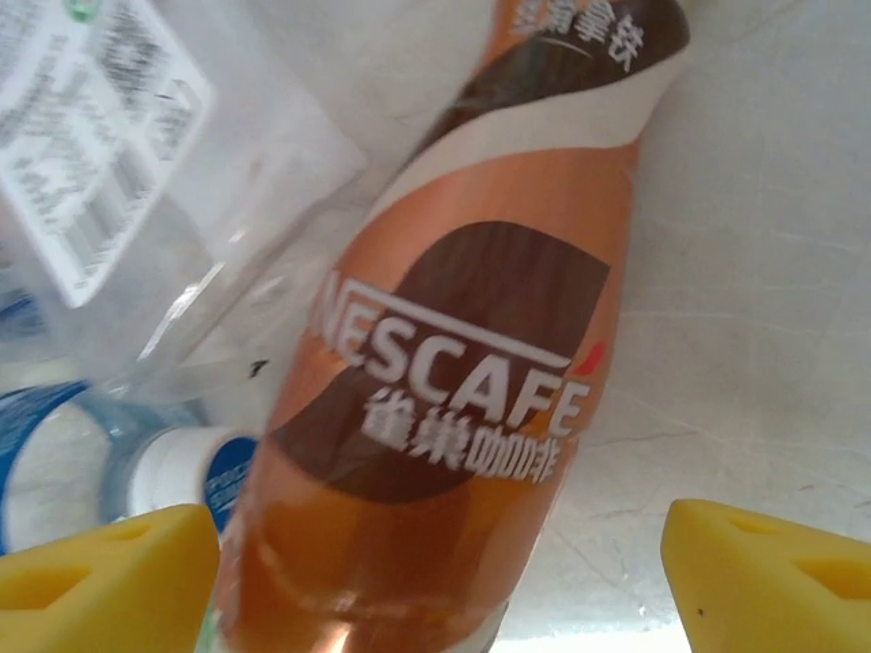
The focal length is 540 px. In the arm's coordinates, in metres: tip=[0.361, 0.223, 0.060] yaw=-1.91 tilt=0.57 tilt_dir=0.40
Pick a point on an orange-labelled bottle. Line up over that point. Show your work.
Orange-labelled bottle: pixel (440, 397)
Going straight down, the gripper lands at: (437, 529)
Error right in the image ≈ 0.006 m
Error up in the image ≈ 0.025 m
Image right, in the arm's axes = (cos(yaw), sin(yaw)) = (cos(-1.91), sin(-1.91)) = (-0.333, -0.943)
Image up, in the arm's axes = (-sin(yaw), cos(yaw)) = (0.943, -0.333)
Move = error right · image right + error up · image up = 0.006 · (-0.333, -0.943) + 0.025 · (0.943, -0.333) = (0.022, -0.014) m
Target = tip + move = (0.361, 0.223) + (0.022, -0.014) = (0.383, 0.209) m
Length of the move = √(0.022² + (-0.014)²) = 0.026 m
Lined up already (within 0.02 m)? 0.026 ≥ 0.02, so no
